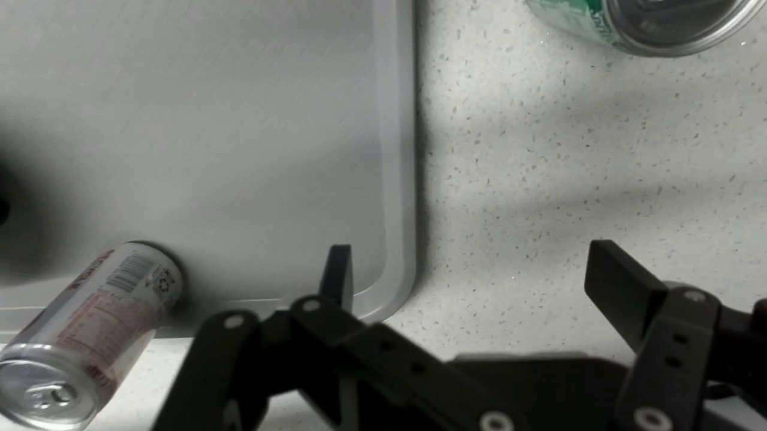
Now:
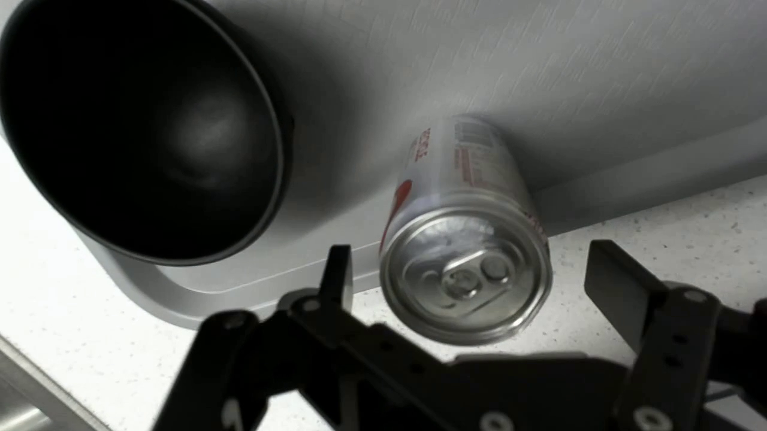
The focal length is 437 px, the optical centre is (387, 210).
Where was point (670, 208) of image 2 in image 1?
hidden
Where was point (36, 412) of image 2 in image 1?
out of view
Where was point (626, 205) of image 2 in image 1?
hidden
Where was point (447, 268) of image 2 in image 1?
[29, 390]
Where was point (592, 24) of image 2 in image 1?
[244, 215]
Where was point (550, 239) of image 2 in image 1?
hidden
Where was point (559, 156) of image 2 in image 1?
[220, 285]
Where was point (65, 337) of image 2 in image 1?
out of view
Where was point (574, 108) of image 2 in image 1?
[231, 259]
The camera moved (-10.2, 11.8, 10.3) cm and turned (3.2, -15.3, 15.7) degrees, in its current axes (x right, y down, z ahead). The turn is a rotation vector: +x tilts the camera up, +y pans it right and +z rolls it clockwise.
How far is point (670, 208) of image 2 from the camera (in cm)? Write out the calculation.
Same point in image 1: hidden, so can't triangulate
Depth ~ 23.4 cm
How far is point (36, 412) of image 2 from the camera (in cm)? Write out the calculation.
Same point in image 1: out of view, so can't triangulate
Depth ~ 37.1 cm
